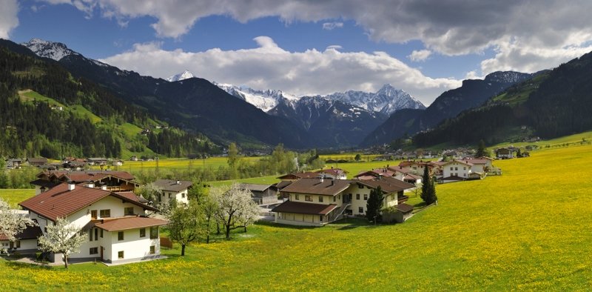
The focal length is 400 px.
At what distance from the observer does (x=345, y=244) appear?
52500mm

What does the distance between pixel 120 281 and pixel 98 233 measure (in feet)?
38.4

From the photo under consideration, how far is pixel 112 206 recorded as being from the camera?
4978 centimetres

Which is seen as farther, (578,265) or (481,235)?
(481,235)

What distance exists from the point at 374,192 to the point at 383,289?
1744 inches

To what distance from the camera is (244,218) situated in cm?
7075

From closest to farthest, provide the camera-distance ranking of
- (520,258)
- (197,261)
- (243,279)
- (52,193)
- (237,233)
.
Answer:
1. (520,258)
2. (243,279)
3. (197,261)
4. (52,193)
5. (237,233)

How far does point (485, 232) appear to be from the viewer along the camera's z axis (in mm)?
45906

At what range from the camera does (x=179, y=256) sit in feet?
162

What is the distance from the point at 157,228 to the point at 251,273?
1478cm

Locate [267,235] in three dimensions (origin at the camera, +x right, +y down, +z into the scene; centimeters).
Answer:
(-482, 1509, 6750)

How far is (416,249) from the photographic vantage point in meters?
43.7

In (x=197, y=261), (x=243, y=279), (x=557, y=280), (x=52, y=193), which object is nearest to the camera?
(x=557, y=280)

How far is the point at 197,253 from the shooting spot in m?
52.6

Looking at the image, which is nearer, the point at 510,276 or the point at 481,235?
the point at 510,276

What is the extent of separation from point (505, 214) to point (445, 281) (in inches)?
1157

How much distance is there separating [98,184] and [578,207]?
256ft

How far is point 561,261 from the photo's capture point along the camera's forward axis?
1208 inches

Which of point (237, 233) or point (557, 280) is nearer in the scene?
point (557, 280)

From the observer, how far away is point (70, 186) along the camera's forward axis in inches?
2228

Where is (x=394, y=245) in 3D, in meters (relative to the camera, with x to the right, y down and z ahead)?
(11.82, 11.91, 47.72)

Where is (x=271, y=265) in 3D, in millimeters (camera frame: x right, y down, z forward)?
(-2827, 13631, 45500)

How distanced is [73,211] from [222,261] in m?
18.0
